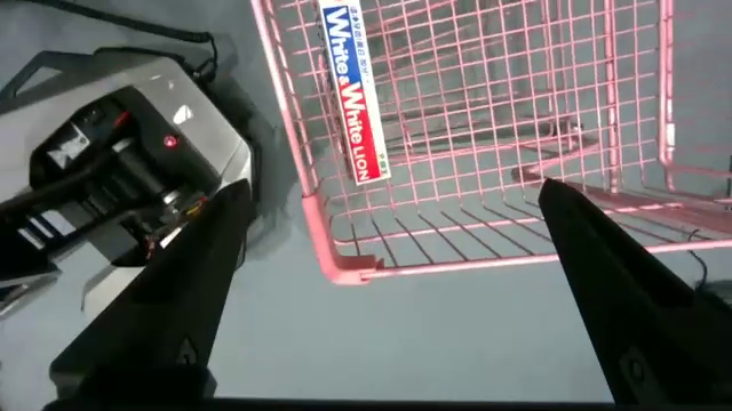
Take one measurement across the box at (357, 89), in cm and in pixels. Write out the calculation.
Actual size: about 3.6 cm
Endpoints: (336, 93), (374, 86)
Apparent size = sqrt((374 - 336)^2 + (93 - 86)^2) = 39 px
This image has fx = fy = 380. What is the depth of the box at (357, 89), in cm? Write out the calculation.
Depth = focal length * actual size / apparent size = 380 * 3.6 / 39 = 35.1 cm
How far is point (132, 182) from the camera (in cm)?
84.0
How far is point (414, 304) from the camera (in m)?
1.100
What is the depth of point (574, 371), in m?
1.139
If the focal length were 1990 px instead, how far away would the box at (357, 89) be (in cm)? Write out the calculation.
Depth = focal length * actual size / apparent size = 1990 * 3.6 / 39 = 183.7 cm
